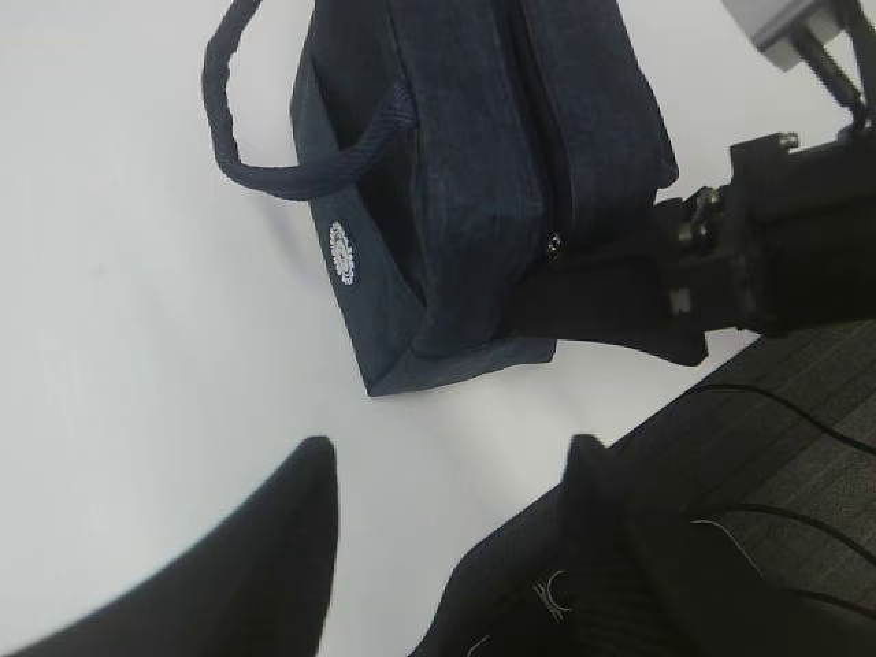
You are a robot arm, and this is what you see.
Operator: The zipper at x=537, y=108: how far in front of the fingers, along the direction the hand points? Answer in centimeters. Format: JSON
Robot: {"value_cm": 18.1}
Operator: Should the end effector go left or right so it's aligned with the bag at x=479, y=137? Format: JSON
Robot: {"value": "right"}
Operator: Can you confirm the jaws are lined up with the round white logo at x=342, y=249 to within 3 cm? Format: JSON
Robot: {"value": false}
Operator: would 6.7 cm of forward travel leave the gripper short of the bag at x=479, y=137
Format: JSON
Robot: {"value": true}
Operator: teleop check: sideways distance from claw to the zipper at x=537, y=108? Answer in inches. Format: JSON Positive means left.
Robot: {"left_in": -1.4}
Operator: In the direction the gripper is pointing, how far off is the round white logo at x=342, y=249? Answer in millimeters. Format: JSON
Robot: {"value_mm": 260}
